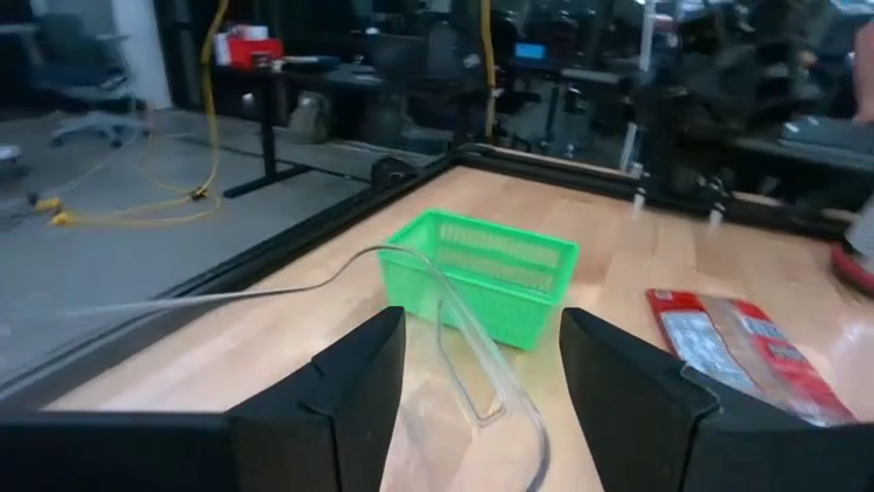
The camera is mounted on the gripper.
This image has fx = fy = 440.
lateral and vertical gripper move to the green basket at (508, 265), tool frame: 5.4 centimetres right, then 10.4 centimetres down
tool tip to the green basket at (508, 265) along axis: 29.9 centimetres
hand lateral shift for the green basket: 5.4 centimetres right
